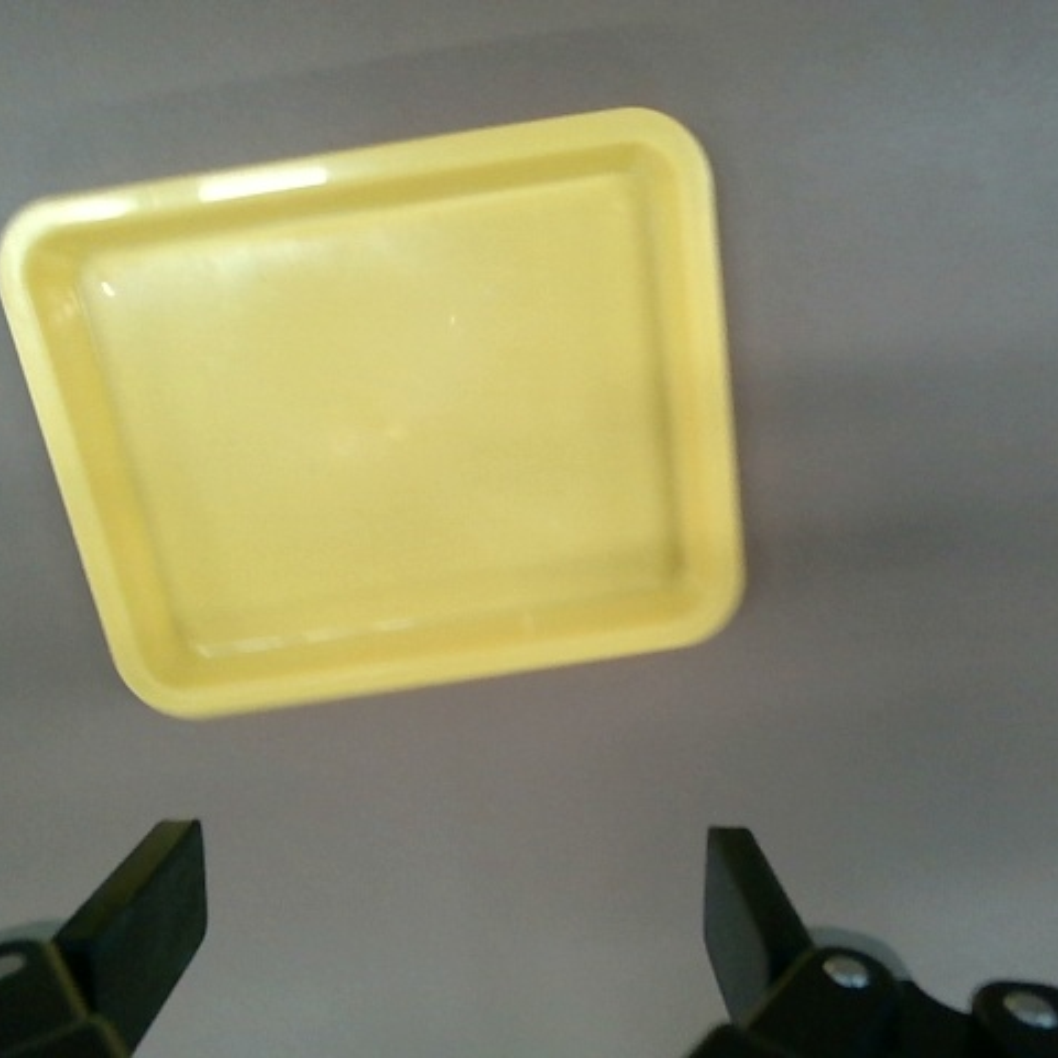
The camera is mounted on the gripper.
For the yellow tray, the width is 33.5 cm.
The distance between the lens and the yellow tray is 44.1 cm.
